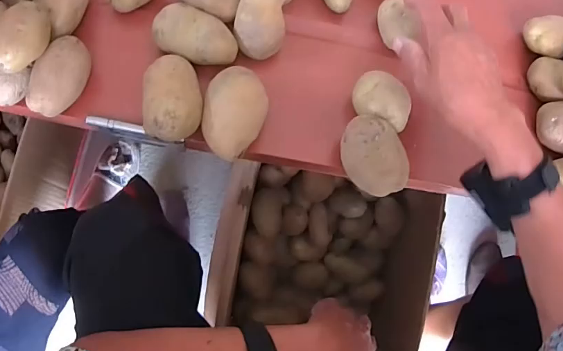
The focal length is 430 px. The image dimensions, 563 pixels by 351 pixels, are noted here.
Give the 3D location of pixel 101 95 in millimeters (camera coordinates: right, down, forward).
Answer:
(-197, -83, 430)

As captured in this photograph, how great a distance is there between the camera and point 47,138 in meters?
0.56

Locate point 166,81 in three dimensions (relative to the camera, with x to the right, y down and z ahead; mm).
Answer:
(-102, -82, 363)

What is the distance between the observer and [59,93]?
36.5cm

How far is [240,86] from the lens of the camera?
37.5 cm

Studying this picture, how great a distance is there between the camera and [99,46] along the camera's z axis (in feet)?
1.42

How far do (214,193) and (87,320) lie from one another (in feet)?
1.60

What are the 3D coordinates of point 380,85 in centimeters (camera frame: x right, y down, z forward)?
(9.5, -8.6, 39.6)

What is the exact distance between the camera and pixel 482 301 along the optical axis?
1.612 feet

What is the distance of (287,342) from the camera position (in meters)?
0.35

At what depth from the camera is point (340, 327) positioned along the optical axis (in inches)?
15.69

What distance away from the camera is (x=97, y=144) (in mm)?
791

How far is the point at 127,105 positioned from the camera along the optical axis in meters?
0.43
